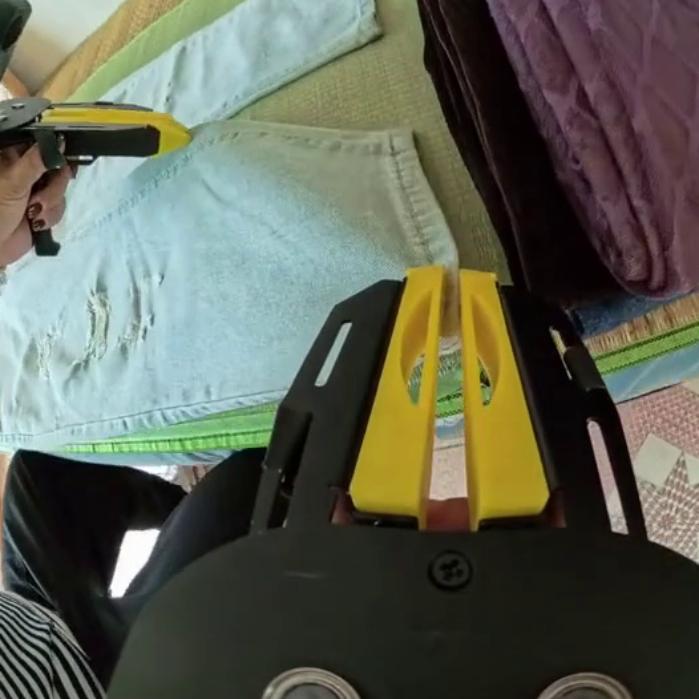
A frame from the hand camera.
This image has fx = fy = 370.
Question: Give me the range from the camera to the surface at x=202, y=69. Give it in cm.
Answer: 35.9 cm

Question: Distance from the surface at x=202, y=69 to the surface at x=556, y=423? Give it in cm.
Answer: 50.3 cm

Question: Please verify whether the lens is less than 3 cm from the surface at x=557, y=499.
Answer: No

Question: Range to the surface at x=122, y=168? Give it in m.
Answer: 0.394 m

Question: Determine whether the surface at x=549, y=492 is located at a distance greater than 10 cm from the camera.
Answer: No

